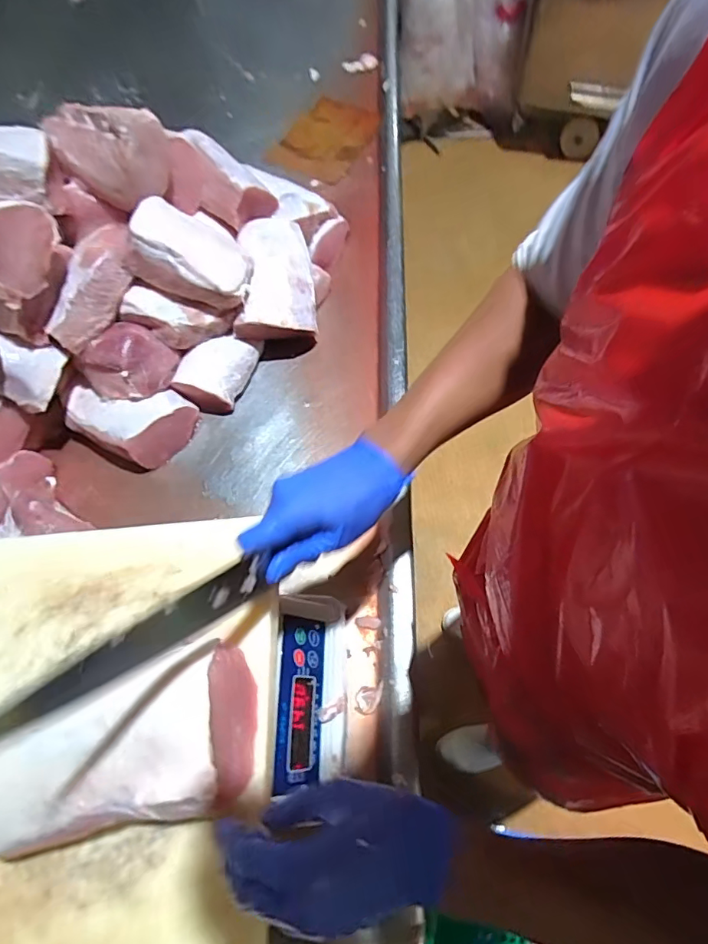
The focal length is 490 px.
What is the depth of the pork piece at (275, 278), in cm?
76.2
